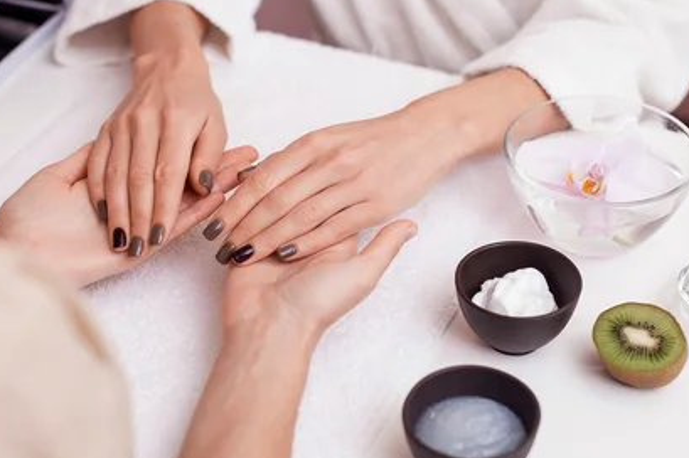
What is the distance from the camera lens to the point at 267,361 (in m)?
0.75

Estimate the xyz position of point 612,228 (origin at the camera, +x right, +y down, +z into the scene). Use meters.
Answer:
(0.21, 0.00, 0.86)

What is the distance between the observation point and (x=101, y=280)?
87 cm

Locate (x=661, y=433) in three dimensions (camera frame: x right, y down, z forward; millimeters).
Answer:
(213, 138, 741)

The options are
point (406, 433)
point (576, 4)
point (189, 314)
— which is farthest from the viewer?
point (576, 4)

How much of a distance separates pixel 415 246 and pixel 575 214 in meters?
0.13

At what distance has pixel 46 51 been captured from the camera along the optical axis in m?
1.17

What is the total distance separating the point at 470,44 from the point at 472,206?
0.32 metres

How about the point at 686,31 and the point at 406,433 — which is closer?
the point at 406,433

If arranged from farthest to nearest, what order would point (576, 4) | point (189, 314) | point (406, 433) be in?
point (576, 4) → point (189, 314) → point (406, 433)

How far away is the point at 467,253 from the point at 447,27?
0.41m

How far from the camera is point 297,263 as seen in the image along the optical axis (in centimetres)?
85

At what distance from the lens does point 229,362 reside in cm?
75

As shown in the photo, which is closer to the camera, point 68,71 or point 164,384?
point 164,384

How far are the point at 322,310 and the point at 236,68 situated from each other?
421mm

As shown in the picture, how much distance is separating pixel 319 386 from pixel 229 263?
0.13 m

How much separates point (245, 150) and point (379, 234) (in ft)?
0.53

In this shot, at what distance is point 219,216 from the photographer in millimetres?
874

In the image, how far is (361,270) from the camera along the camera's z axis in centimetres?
82

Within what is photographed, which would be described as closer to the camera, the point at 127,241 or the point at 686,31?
the point at 127,241

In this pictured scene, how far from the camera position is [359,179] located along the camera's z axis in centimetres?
92

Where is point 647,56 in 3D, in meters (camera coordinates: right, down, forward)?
(0.29, -0.17, 1.07)

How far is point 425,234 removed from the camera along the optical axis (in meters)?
0.92
